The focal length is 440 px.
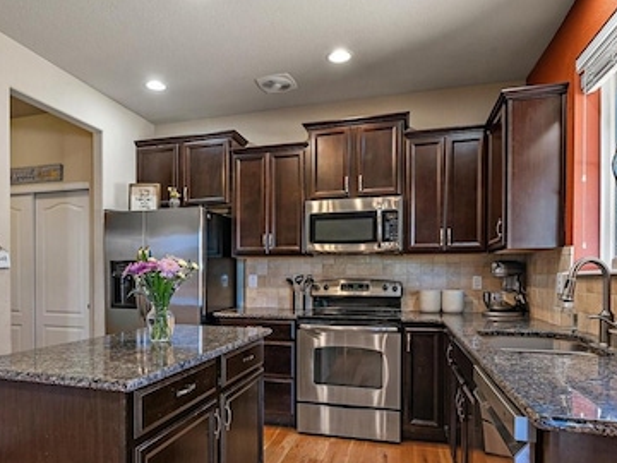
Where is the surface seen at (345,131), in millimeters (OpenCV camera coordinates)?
(282, -789, 3710)

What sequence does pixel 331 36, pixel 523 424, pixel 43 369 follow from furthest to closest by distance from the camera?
pixel 331 36, pixel 43 369, pixel 523 424

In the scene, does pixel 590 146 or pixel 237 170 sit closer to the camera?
pixel 590 146

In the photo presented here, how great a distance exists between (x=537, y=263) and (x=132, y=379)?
116 inches

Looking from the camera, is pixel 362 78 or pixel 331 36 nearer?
pixel 331 36

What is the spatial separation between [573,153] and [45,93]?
3.48 m

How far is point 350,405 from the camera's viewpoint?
10.3ft

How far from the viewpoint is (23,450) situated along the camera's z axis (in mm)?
1271

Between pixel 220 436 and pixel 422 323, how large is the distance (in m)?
1.80

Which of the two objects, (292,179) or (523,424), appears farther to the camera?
(292,179)

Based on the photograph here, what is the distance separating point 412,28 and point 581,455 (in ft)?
8.75

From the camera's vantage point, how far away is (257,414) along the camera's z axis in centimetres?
231

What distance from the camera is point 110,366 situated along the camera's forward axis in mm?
1389

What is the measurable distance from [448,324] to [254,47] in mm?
2267

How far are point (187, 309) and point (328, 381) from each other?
4.17 feet

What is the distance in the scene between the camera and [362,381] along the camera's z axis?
3148 millimetres

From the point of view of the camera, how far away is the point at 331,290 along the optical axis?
377 cm

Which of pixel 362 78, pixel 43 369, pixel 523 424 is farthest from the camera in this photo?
pixel 362 78

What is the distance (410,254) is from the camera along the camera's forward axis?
372 centimetres

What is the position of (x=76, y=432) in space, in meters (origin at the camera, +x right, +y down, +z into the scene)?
(-0.72, 0.62, 1.24)

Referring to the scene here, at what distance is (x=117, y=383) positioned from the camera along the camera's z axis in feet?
3.93

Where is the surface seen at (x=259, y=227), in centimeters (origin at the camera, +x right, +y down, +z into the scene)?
(-44, -2, 385)

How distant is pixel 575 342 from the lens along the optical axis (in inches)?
84.6
